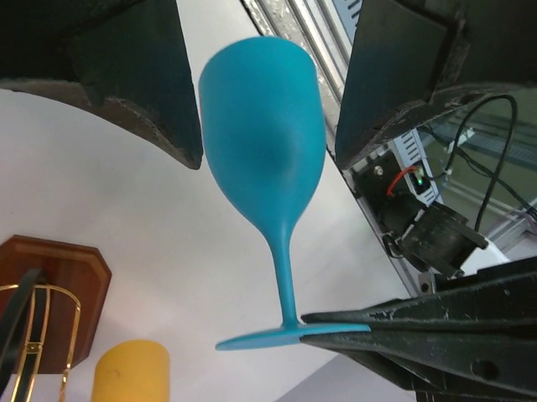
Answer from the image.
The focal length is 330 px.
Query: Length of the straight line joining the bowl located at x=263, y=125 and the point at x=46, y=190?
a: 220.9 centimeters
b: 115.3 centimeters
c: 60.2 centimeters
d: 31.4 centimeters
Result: d: 31.4 centimeters
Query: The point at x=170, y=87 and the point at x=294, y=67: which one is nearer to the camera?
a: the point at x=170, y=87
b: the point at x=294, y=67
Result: a: the point at x=170, y=87
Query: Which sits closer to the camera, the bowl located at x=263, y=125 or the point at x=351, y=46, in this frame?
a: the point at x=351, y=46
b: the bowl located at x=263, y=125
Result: b: the bowl located at x=263, y=125
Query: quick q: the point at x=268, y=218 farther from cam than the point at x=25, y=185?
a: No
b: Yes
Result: a: No
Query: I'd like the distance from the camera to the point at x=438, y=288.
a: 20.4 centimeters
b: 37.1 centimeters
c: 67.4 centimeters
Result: a: 20.4 centimeters
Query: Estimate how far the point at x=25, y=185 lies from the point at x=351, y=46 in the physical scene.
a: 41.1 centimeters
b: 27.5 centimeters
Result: a: 41.1 centimeters
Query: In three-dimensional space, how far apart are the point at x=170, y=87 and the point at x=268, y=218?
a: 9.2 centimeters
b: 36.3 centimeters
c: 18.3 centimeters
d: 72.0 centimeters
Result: a: 9.2 centimeters
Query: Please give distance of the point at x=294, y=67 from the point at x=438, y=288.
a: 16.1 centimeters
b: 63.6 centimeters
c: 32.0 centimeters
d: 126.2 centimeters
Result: a: 16.1 centimeters
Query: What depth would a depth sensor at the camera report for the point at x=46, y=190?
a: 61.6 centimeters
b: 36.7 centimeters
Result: b: 36.7 centimeters
